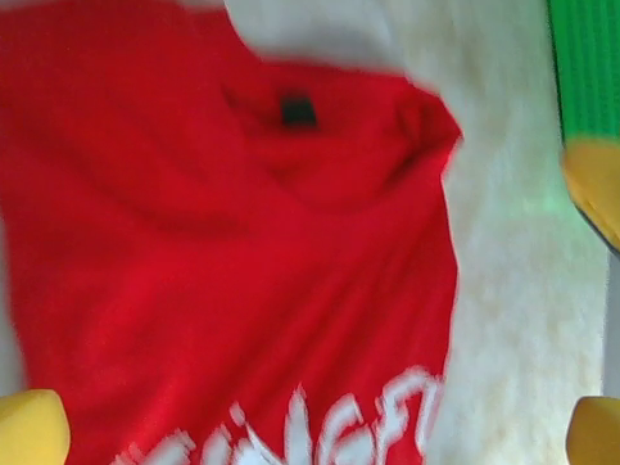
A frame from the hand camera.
(1) Depth reading at the point at (12, 219)? [centimeters]
Solution: 16.7
(2) Which object lies further away from the lens, the point at (597, 434) or the point at (247, 342)?
Solution: point at (247, 342)
(3) Give me the depth of the point at (470, 80). [centimeters]
Solution: 37.1
(4) In this picture, how far from the camera is the point at (4, 407)? [centimeters]
Solution: 8.2
(5) Checking: how far is the point at (371, 177) from my camera right now? [centimeters]
Solution: 27.5
(6) The point at (351, 76): more than 10 cm from the lens or not?
Solution: yes
